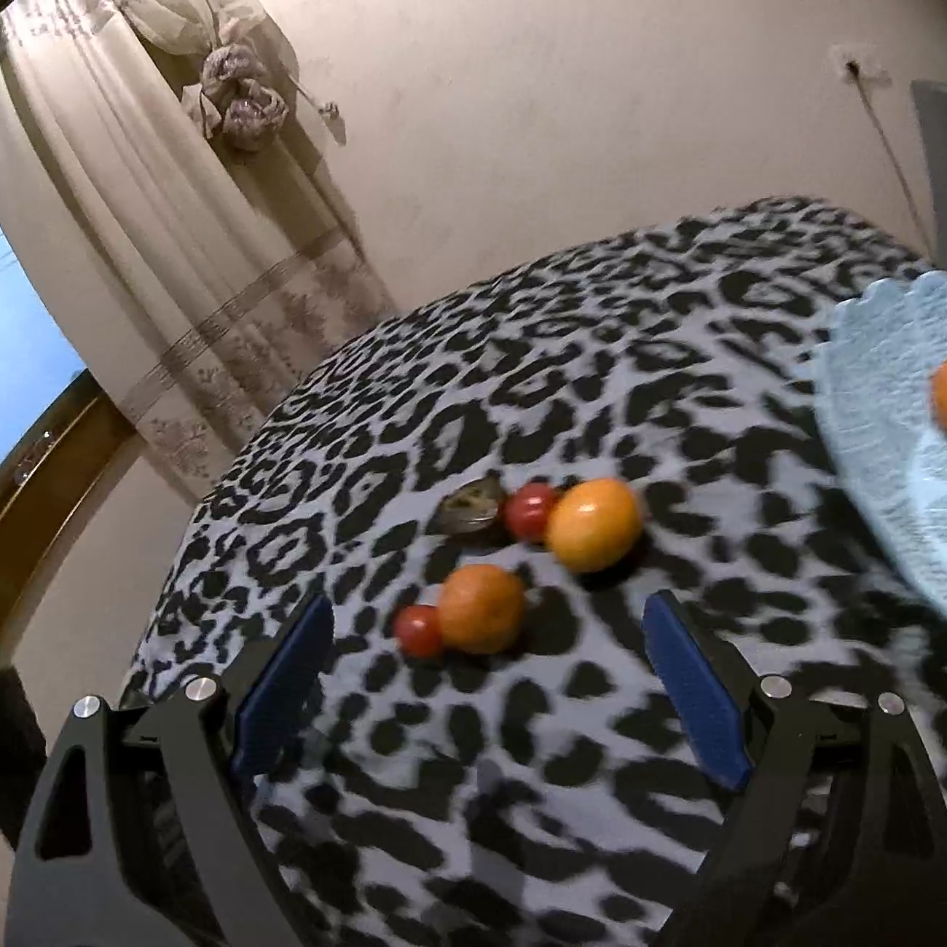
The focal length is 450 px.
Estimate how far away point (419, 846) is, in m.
0.14
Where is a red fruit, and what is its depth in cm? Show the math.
Location: (527, 511)
Endpoints: (517, 539), (539, 481)
Apparent size = √((539 - 517)² + (539 - 481)²) = 62 px
Real size ≈ 3.0 cm
Distance from the camera = focal length · real size / apparent size = 450 · 3.0 / 62 = 21.8 cm
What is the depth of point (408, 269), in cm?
121.7
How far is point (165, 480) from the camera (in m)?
0.73
